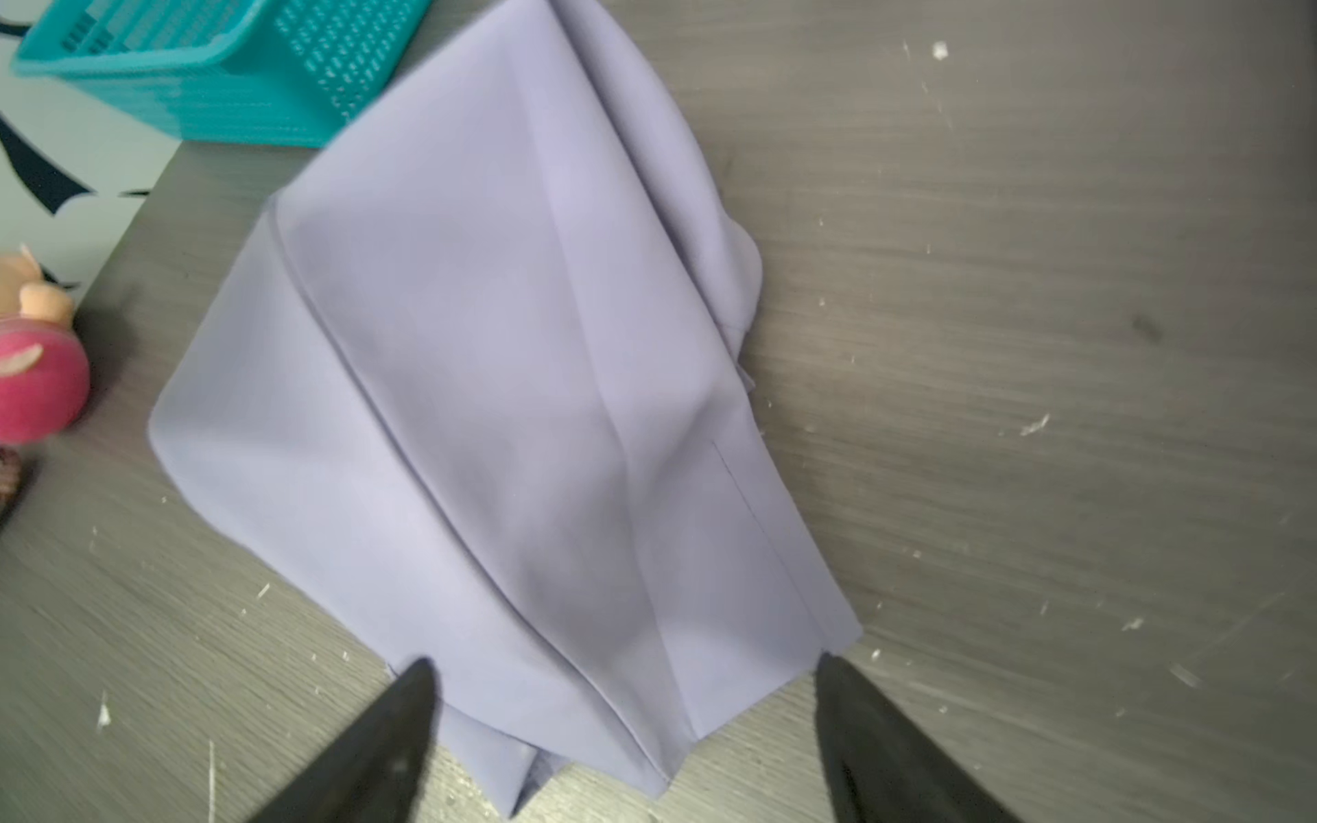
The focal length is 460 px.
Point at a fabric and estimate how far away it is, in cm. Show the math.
Location: (450, 415)
Endpoints: (319, 156), (750, 705)
Size in pixels = sqrt((750 - 319)^2 + (705 - 156)^2) = 698 px
Actual size ≈ 23.4 cm
Distance from the camera = focal length * actual size / size in pixels = 460 * 23.4 / 698 = 15.4 cm
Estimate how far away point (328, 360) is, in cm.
13.0
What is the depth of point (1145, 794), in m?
0.151
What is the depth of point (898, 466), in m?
0.202
